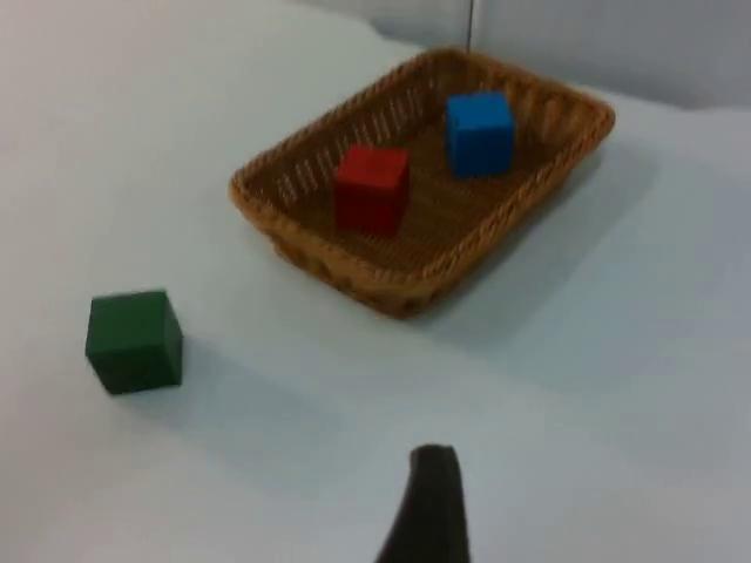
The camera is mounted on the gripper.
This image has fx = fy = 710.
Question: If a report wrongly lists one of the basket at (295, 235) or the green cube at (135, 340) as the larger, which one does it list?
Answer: the green cube

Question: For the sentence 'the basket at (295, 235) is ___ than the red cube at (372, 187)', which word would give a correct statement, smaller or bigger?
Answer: bigger

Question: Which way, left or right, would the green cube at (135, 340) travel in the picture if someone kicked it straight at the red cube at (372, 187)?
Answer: right

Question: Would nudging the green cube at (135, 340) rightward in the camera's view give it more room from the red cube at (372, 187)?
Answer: no

